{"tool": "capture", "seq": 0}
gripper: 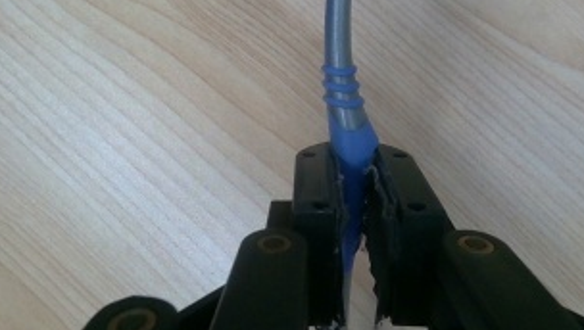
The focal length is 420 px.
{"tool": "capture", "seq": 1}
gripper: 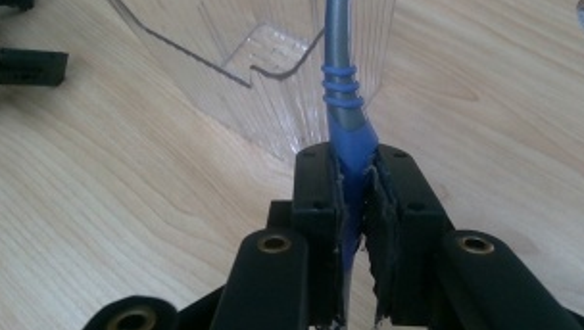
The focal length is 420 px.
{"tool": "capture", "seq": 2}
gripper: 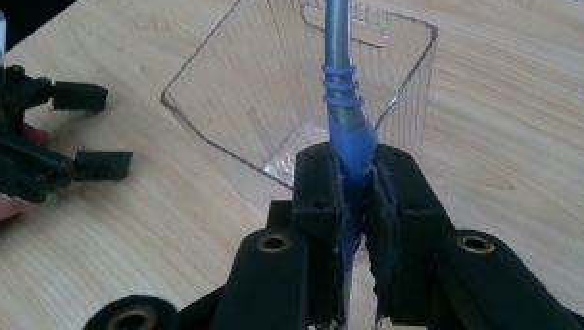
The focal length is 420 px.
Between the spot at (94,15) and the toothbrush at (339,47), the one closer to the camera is the toothbrush at (339,47).
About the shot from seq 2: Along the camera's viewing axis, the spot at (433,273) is 77 millimeters out.
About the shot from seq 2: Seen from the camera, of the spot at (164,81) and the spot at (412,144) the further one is the spot at (164,81).
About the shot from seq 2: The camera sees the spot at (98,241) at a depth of 304 millimeters.
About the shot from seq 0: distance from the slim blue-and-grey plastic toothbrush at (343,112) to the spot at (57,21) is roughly 131 millimeters
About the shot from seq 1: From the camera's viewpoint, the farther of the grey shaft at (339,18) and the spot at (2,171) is the spot at (2,171).
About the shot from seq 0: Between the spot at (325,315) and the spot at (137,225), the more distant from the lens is the spot at (137,225).
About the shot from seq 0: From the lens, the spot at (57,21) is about 164 millimeters away.
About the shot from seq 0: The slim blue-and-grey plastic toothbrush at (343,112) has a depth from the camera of 96 millimeters.
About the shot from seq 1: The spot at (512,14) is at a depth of 263 millimeters.
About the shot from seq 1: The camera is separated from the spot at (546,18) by 258 millimeters.
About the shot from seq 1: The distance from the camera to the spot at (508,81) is 244 millimeters.
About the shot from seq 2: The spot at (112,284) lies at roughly 282 millimeters from the camera.
